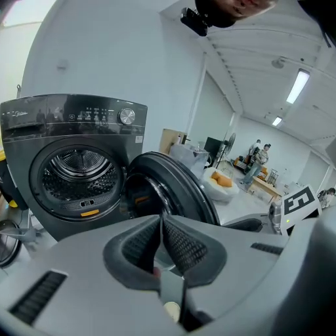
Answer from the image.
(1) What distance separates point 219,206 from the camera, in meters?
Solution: The camera is 1.72 m from point 219,206.
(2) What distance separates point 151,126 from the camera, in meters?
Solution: The camera is 1.34 m from point 151,126.
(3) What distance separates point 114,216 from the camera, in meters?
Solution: The camera is 0.54 m from point 114,216.
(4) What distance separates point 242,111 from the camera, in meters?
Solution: The camera is 3.72 m from point 242,111.
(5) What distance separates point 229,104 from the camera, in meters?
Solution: The camera is 3.16 m from point 229,104.
